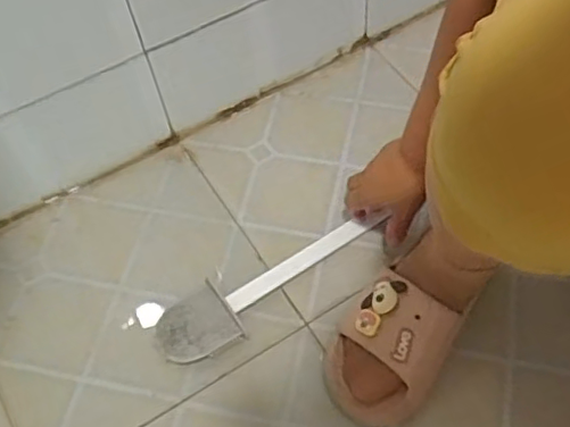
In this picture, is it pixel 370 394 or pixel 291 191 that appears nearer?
pixel 370 394

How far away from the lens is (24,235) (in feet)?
2.395

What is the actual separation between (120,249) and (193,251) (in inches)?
3.25

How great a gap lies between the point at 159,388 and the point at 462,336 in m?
0.312

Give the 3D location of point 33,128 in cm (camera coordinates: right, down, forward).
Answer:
(-26.5, -8.9, 68.4)

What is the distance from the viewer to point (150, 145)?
31.24 inches

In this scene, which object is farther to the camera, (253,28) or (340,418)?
(253,28)

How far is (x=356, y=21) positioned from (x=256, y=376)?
18.77 inches

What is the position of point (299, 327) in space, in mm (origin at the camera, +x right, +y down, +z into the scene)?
(16, 120, 672)

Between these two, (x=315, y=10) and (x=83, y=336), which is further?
(x=315, y=10)

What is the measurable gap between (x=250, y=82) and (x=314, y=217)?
20.2 cm

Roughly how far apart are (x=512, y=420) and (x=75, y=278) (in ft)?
1.558

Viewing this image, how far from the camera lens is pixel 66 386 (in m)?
0.655

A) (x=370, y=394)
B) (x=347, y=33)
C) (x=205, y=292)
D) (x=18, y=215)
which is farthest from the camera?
(x=347, y=33)

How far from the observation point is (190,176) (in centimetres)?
77.8

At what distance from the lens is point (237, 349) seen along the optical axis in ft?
2.170

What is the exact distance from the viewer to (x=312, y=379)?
0.644 metres

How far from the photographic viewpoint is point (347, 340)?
623 mm

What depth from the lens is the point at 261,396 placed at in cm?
63.8

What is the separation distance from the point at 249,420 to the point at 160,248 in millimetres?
219

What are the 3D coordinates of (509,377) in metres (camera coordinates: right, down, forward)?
(0.223, 0.164, 0.626)

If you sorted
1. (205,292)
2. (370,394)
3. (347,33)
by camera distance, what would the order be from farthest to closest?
1. (347,33)
2. (205,292)
3. (370,394)

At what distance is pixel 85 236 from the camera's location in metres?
0.729
